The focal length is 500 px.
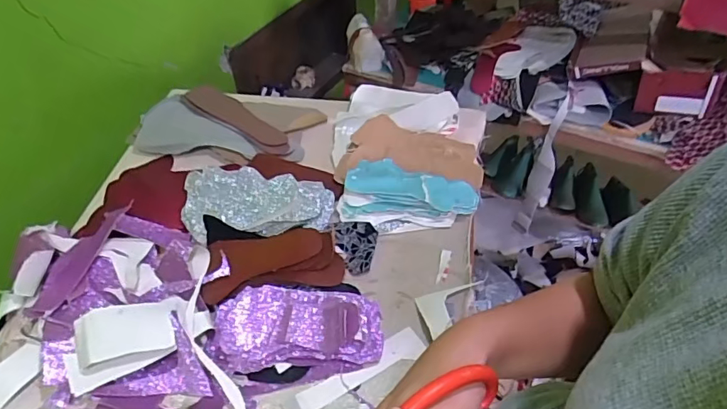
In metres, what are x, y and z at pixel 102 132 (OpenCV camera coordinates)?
(-0.565, -0.155, 1.088)

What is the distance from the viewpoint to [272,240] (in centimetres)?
70.4

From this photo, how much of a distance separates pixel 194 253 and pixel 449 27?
932 mm

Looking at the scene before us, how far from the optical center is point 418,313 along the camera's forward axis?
658 mm

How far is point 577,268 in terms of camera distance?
63.73 inches

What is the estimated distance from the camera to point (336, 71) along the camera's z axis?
2.03 metres

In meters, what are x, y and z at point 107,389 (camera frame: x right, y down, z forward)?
(-0.291, 0.211, 0.574)

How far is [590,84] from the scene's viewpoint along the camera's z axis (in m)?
1.15

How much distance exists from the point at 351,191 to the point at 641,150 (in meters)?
0.70

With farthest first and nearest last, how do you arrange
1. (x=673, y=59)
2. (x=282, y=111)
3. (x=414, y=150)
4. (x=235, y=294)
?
(x=673, y=59) > (x=282, y=111) > (x=414, y=150) > (x=235, y=294)

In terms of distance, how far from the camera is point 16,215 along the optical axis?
1052mm

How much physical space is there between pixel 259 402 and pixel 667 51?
1.17 m

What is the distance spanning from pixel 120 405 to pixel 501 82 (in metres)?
0.97

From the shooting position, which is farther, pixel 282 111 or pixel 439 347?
pixel 282 111

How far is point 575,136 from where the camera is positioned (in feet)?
3.65

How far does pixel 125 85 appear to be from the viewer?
1.16m

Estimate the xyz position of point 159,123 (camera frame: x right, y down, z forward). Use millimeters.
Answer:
(-369, -147, 910)

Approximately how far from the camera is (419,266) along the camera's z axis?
28.20 inches

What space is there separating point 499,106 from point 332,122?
0.43m

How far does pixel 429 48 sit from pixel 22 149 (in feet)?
3.07

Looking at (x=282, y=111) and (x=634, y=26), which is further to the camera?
(x=634, y=26)

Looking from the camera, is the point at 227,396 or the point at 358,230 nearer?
the point at 227,396

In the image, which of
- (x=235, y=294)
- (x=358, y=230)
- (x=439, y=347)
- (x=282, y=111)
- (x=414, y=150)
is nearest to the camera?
(x=439, y=347)
